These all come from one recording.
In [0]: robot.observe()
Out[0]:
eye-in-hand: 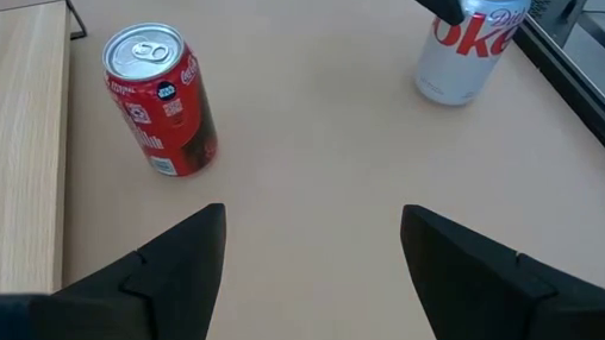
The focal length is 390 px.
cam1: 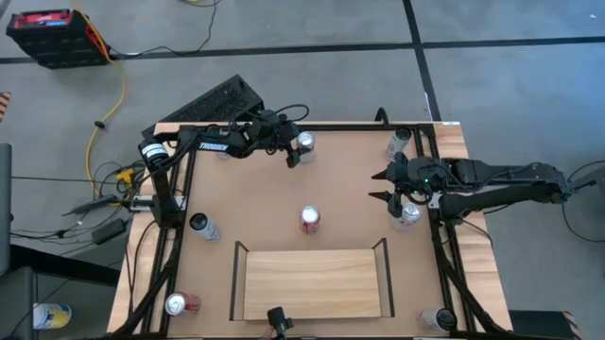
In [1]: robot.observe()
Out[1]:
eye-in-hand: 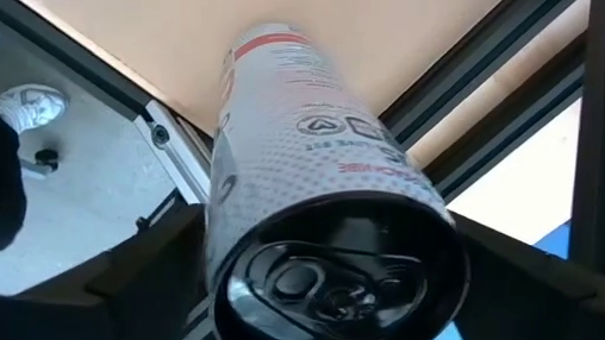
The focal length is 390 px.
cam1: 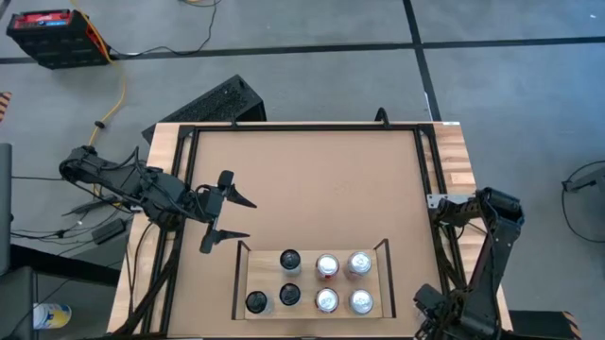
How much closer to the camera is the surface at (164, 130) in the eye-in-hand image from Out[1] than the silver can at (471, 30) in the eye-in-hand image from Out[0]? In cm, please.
11.8cm
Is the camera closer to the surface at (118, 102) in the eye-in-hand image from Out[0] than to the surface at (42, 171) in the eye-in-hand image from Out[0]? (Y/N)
Y
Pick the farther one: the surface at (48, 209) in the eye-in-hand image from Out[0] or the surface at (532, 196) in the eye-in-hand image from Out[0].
The surface at (532, 196) in the eye-in-hand image from Out[0]
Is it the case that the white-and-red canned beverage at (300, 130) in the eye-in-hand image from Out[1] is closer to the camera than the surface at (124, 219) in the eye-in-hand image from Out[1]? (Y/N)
Y
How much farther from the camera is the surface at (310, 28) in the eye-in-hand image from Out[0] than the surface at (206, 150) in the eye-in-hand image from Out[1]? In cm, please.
25.1cm
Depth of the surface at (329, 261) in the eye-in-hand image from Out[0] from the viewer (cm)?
Approximately 29.7cm
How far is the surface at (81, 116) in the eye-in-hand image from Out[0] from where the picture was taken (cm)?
Approximately 36.5cm
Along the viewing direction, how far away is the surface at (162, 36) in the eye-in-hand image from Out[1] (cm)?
Approximately 17.7cm
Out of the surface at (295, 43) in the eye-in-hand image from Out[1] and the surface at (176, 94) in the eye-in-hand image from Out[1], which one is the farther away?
The surface at (176, 94) in the eye-in-hand image from Out[1]
